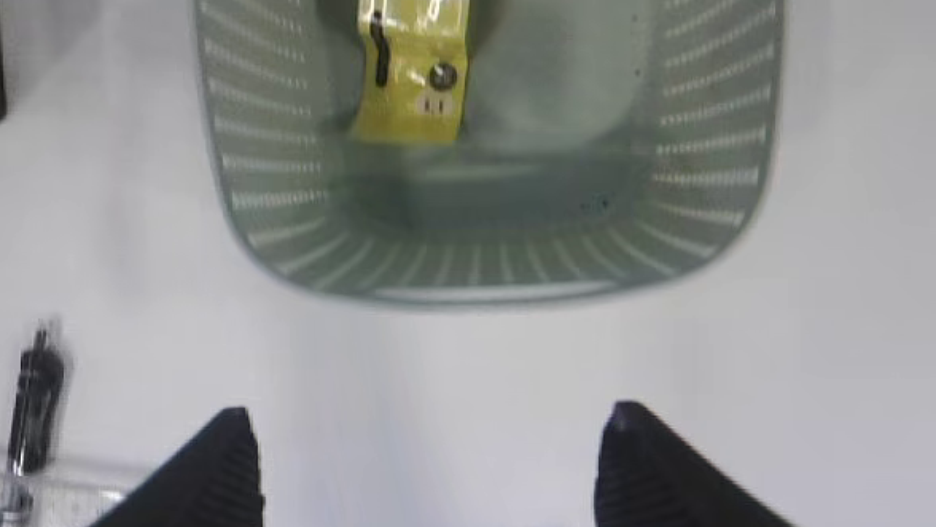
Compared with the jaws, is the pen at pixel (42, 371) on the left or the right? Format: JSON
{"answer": "left"}
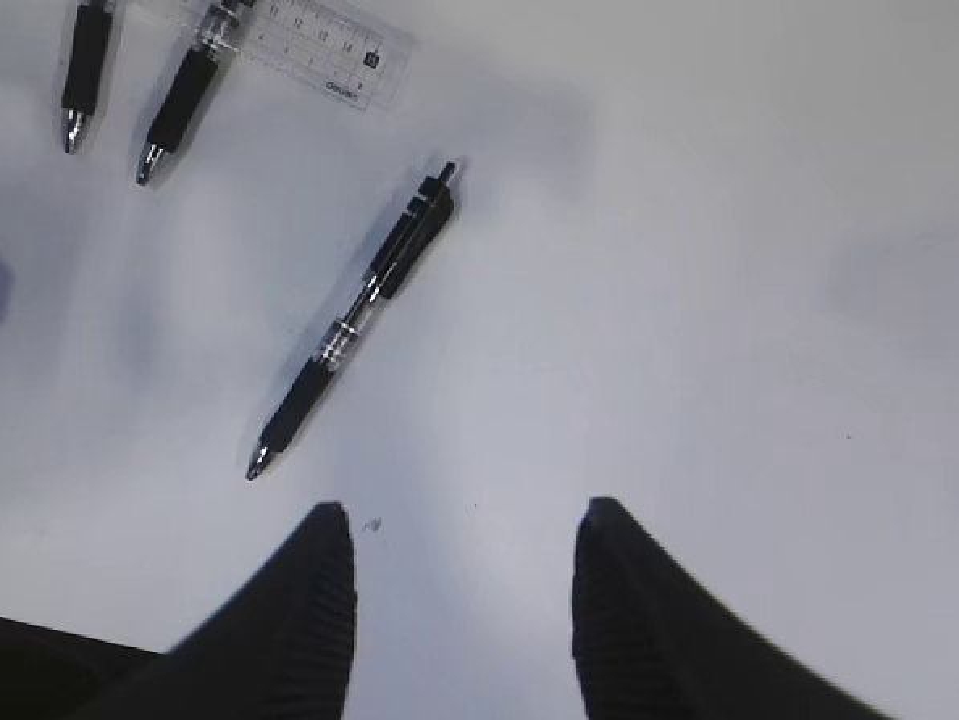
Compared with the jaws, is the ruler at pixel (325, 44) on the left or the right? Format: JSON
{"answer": "left"}
